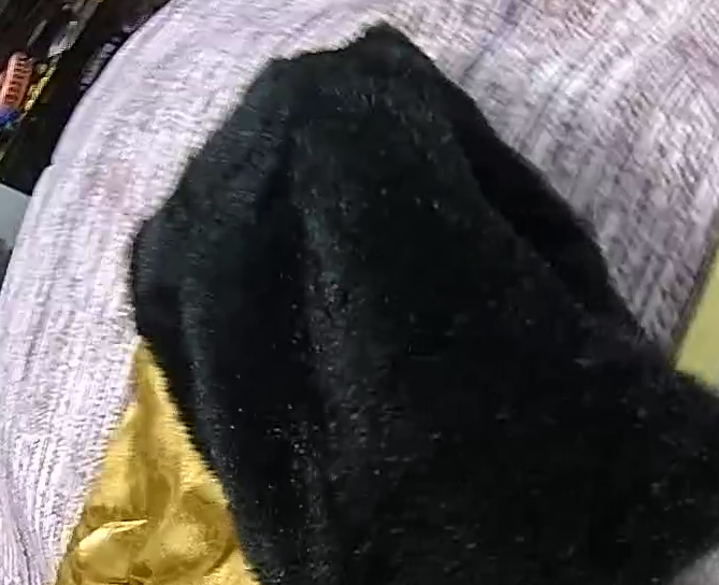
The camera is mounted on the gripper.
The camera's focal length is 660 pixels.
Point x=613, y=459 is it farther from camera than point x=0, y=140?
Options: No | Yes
No

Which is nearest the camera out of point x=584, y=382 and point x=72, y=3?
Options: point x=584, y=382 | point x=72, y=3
point x=584, y=382

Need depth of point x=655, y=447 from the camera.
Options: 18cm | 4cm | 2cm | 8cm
8cm

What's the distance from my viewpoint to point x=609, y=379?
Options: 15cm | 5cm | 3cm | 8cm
8cm

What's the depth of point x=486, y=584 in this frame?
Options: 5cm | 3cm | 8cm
8cm

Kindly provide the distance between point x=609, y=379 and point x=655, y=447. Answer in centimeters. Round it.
1cm

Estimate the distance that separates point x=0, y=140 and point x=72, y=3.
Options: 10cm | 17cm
17cm

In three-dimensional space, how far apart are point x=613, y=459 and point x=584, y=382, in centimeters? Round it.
1cm

